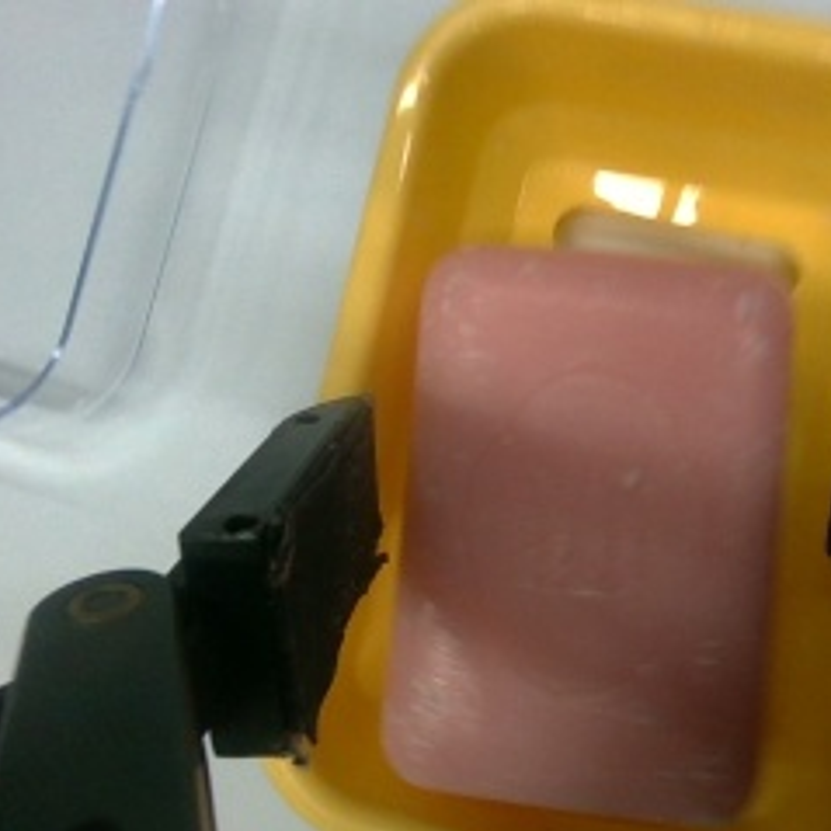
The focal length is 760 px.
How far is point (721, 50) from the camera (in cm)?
10.9
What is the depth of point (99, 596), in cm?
6.6
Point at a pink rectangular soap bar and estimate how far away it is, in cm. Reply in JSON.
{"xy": [578, 662], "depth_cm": 9.9}
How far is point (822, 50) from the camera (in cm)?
10.6
